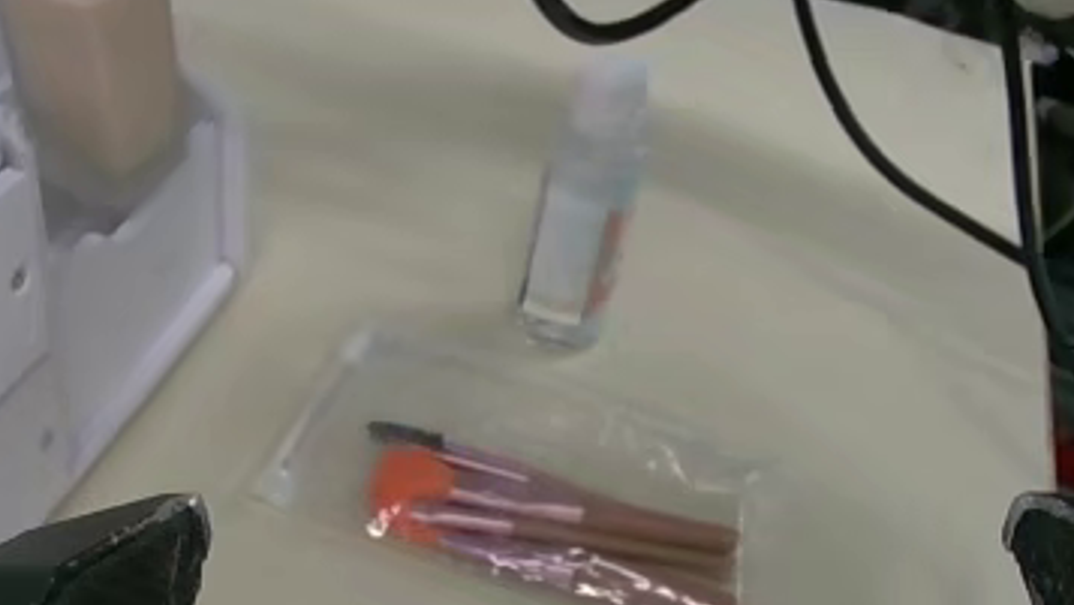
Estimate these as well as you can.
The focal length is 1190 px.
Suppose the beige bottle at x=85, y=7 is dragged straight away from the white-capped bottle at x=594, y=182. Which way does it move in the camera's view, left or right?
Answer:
left
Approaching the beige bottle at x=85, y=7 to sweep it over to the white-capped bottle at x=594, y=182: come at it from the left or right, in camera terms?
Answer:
left
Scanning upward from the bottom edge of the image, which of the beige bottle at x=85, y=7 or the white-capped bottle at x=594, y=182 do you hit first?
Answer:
the white-capped bottle
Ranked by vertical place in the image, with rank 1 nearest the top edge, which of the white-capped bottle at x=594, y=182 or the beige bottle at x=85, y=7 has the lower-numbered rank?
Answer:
the beige bottle
